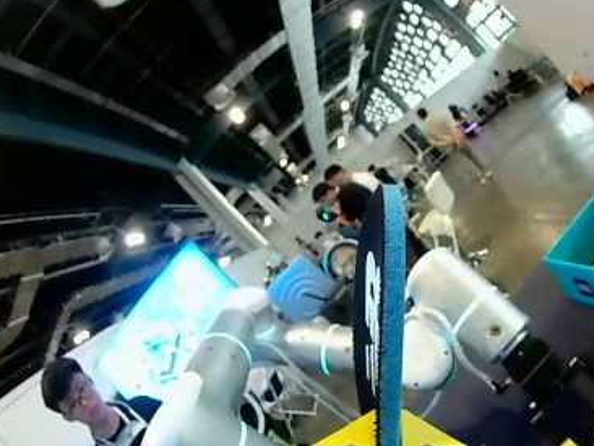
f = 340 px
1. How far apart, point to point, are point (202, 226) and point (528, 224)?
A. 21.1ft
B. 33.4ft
A.
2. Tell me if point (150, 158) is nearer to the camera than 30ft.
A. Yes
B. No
A.
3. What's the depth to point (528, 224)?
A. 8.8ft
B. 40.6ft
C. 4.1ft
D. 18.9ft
A.
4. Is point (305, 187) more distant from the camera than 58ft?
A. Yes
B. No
B.
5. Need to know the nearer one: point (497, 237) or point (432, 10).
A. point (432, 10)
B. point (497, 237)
B.
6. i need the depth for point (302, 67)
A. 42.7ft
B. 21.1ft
B.
